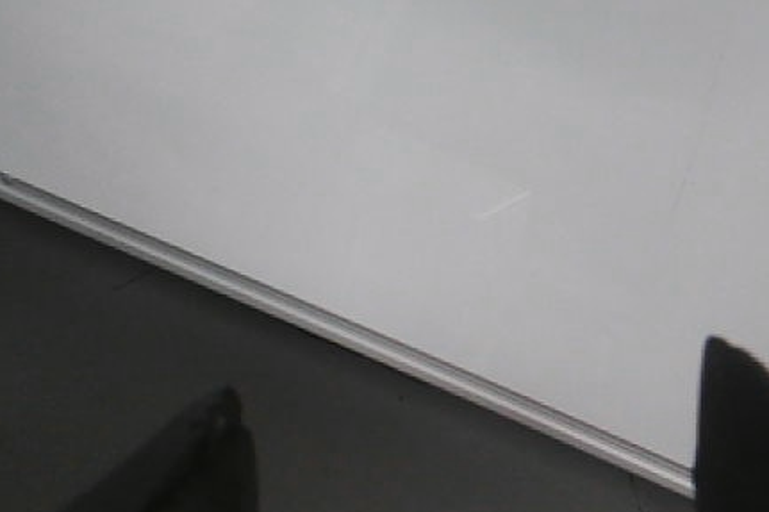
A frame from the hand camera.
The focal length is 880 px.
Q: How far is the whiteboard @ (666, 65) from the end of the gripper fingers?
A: 0.287 m.
